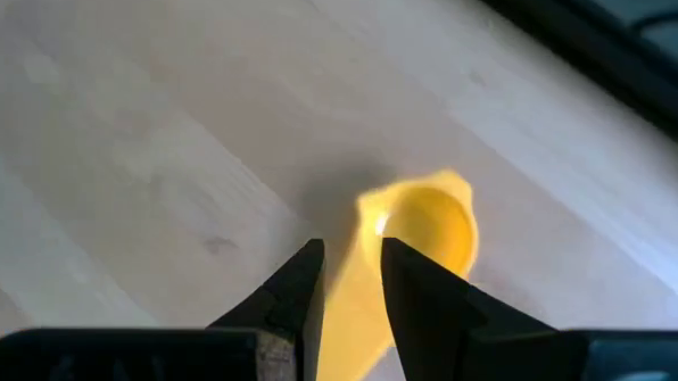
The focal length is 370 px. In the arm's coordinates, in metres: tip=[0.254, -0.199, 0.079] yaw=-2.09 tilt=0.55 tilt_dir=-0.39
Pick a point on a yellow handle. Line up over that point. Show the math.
Yellow handle: pixel (416, 210)
Spot straight below the gripper: (348, 256)
Error right in the picture ≈ 0.034 m
Error up in the picture ≈ 0.023 m
Picture right, in the arm's axes = (cos(yaw), sin(yaw)) = (cos(-2.09), sin(-2.09)) = (-0.496, -0.868)
Picture up, in the arm's axes = (-sin(yaw), cos(yaw)) = (0.868, -0.496)
Move = error right * picture right + error up * picture up = 0.034 * (-0.496, -0.868) + 0.023 * (0.868, -0.496) = (0.003, -0.041) m
Target = tip + move = (0.254, -0.199) + (0.003, -0.041) = (0.257, -0.240) m
Length of the move = sqrt(0.003^2 + (-0.041)^2) = 0.041 m
Lined up already (within 0.02 m)? 0.041 >= 0.02, so no
